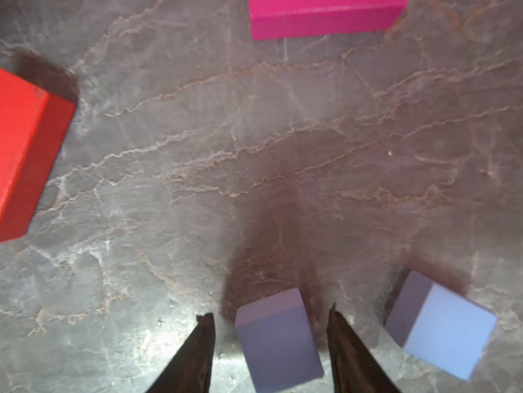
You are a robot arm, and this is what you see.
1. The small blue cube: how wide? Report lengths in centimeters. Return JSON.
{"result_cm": 2.8}
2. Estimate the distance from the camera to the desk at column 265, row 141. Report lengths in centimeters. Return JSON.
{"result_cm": 10.2}
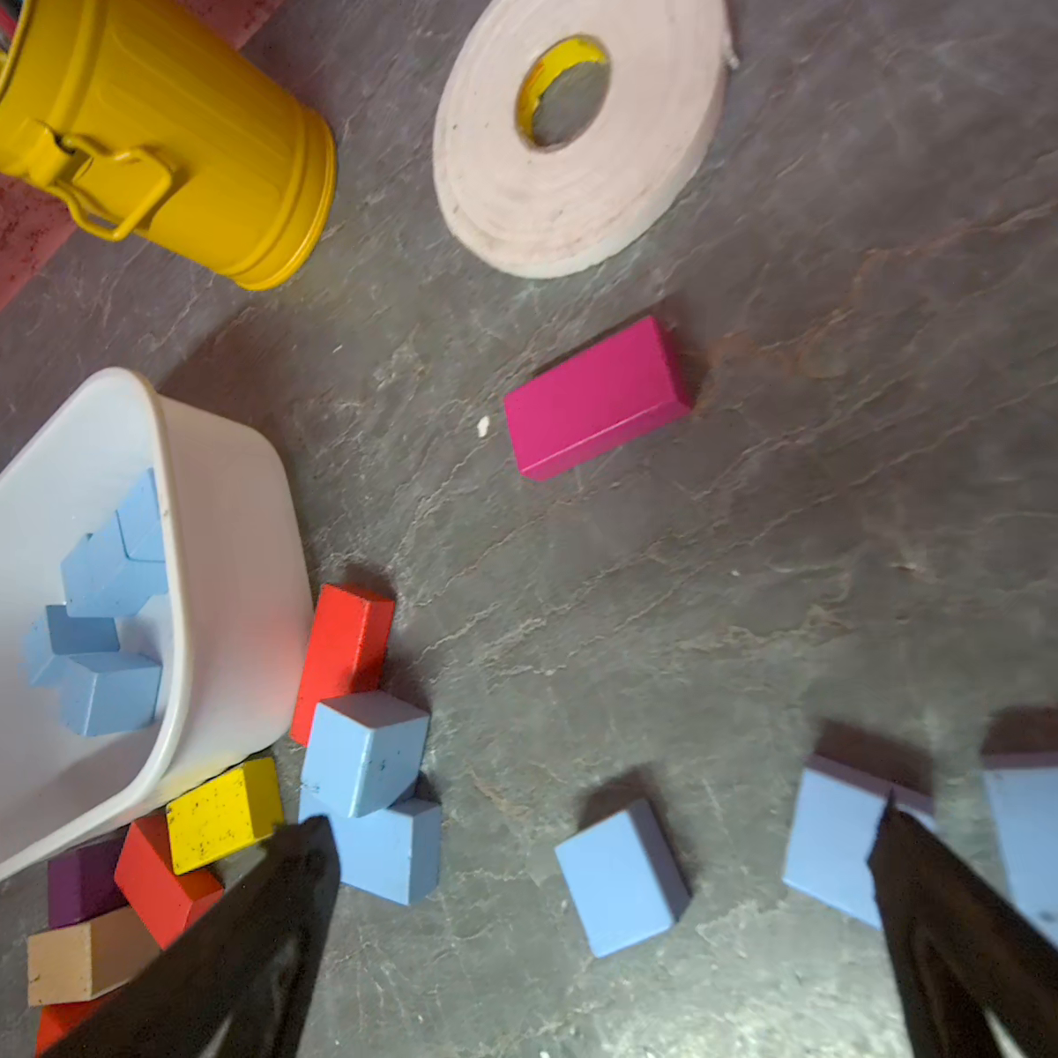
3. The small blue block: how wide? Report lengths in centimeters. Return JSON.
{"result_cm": 3.3}
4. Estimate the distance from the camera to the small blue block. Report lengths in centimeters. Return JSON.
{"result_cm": 17.1}
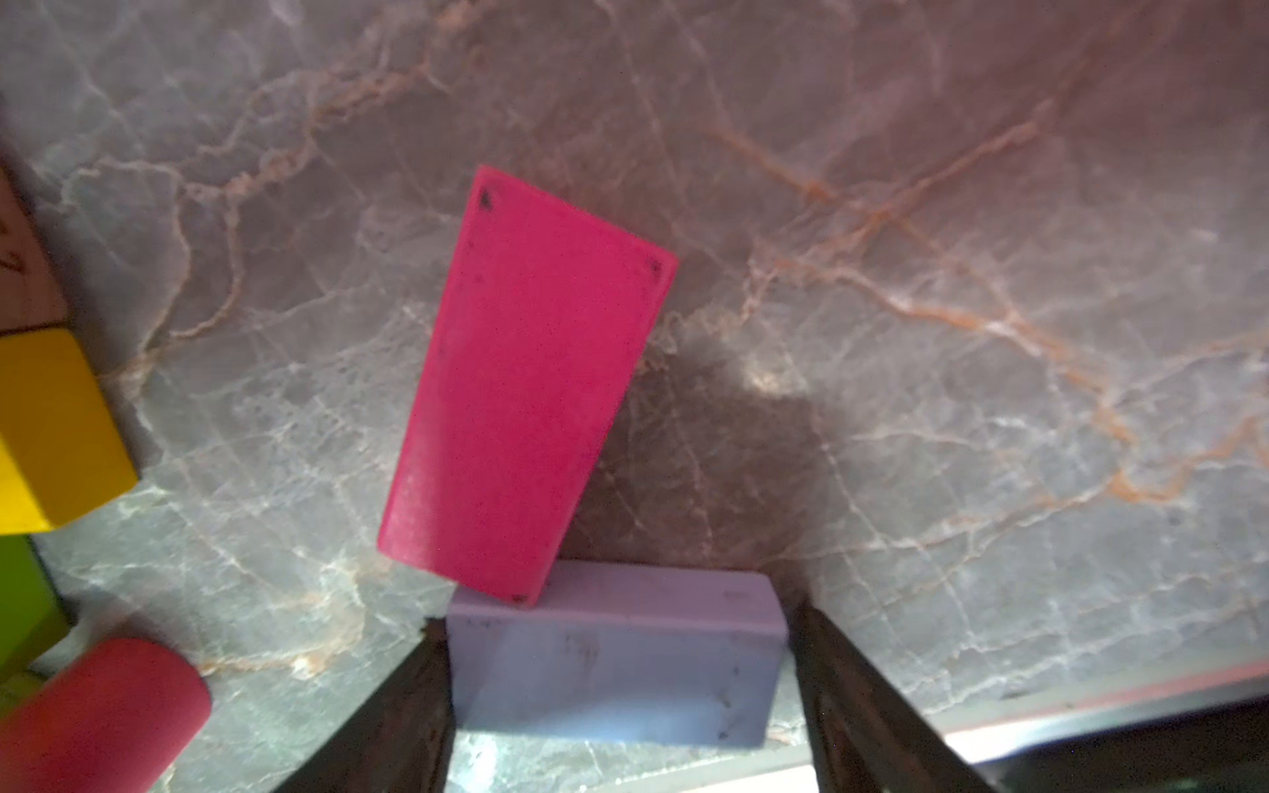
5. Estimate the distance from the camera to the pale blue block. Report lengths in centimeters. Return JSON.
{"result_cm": 8.1}
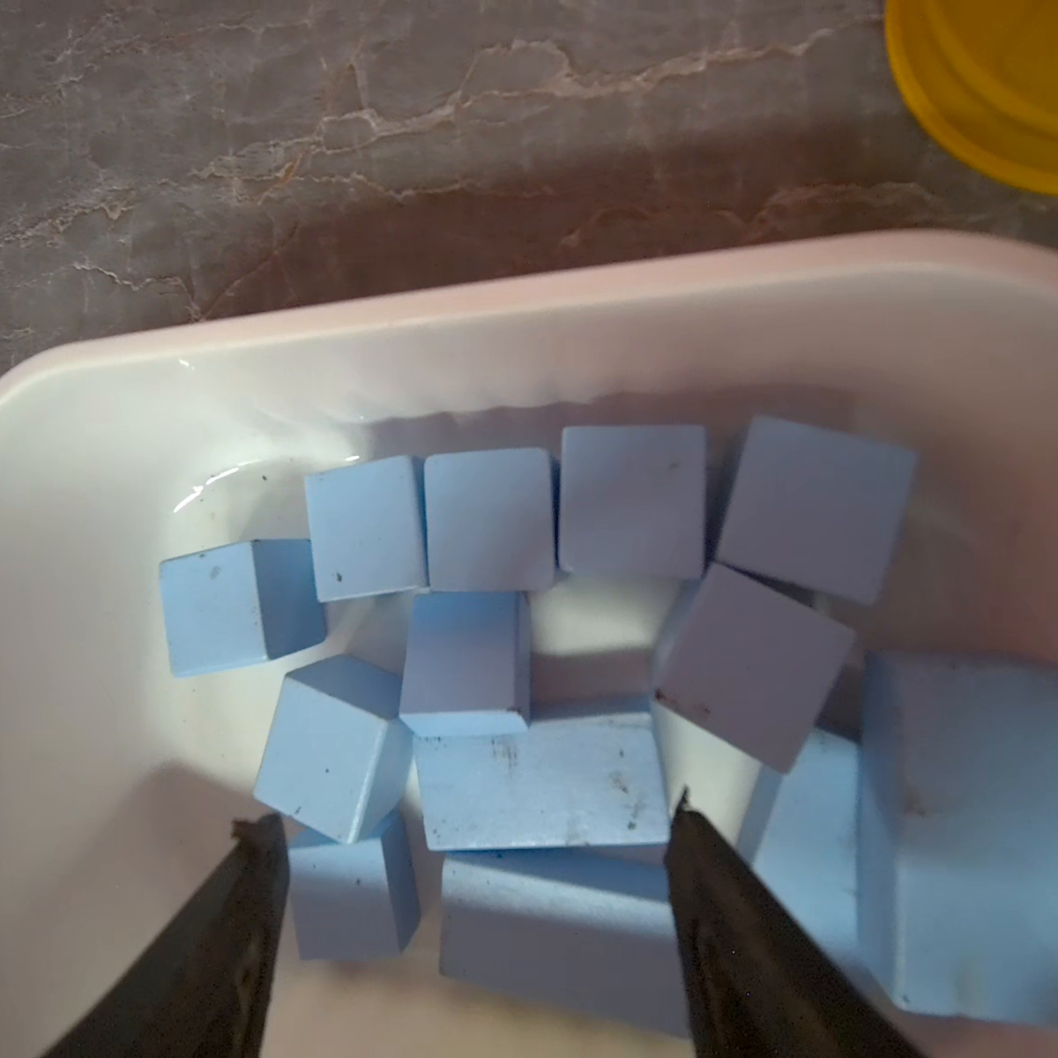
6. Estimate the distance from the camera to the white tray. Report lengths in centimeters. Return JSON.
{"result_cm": 10.3}
